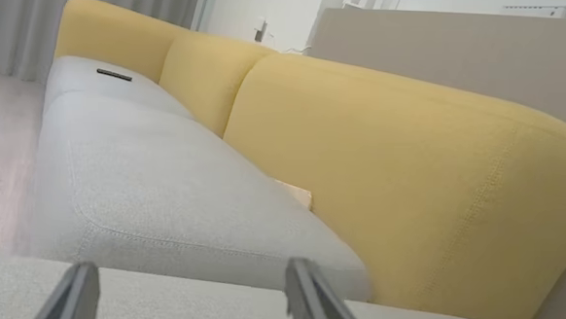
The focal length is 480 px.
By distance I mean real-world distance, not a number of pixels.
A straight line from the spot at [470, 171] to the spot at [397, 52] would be 0.83m long.
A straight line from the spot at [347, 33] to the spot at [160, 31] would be 1.37m long.
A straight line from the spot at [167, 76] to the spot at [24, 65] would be 1.44m long.
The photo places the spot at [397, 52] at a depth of 1.61m.
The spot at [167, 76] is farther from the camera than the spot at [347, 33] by 0.81m.
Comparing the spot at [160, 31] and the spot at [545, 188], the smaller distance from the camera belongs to the spot at [545, 188].
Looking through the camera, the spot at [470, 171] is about 0.86m away.
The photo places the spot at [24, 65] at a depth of 3.37m.
